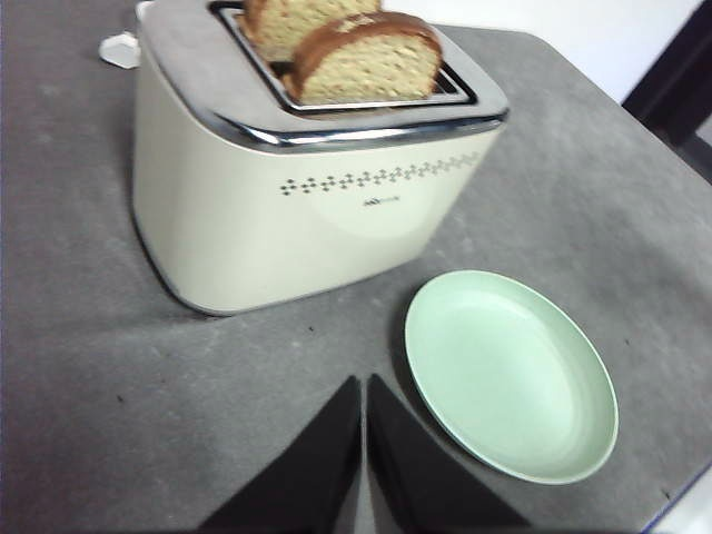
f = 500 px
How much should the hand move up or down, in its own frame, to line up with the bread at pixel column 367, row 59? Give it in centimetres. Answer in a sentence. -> Move 8.1 centimeters up.
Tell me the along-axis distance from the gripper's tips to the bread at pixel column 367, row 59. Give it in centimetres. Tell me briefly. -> 21.6 centimeters.
